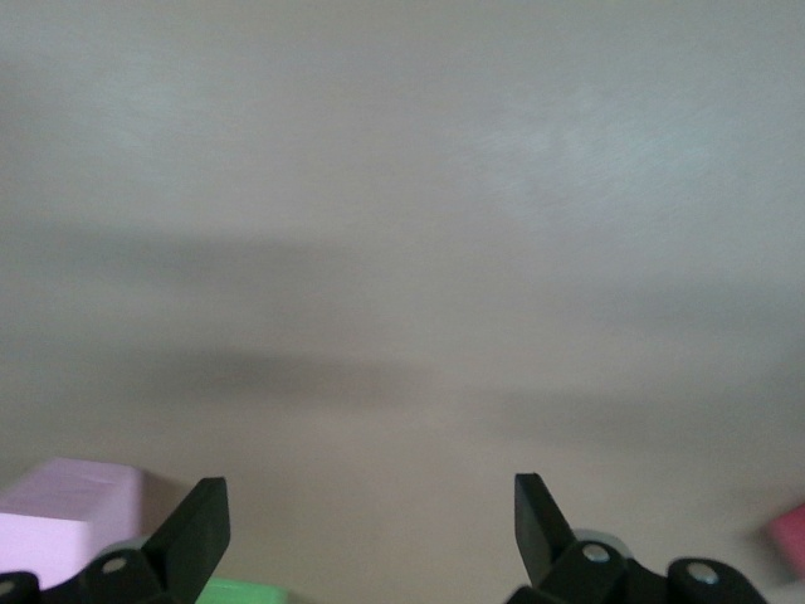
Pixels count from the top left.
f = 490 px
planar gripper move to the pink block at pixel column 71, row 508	19.2 cm left, 8.0 cm down
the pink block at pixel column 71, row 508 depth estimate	29.3 cm
